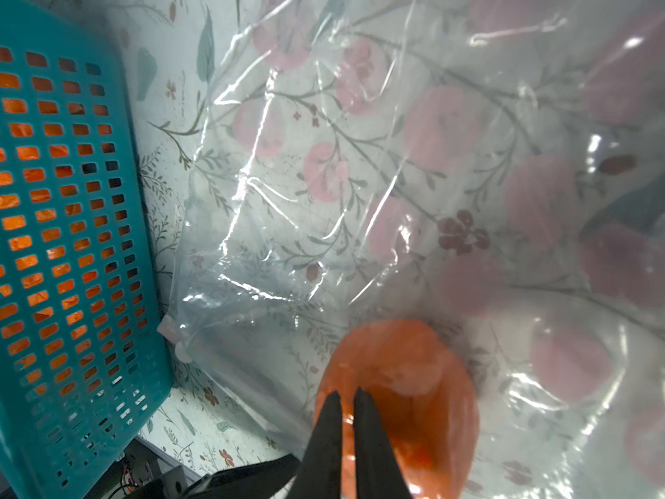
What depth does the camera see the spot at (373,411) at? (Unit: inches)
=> 3 inches
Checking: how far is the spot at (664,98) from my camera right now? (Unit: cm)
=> 7 centimetres
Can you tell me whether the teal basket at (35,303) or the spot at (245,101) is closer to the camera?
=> the spot at (245,101)
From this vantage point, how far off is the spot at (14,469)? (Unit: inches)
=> 7 inches
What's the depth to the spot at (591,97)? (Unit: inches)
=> 3 inches
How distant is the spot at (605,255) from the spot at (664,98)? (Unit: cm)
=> 4 centimetres
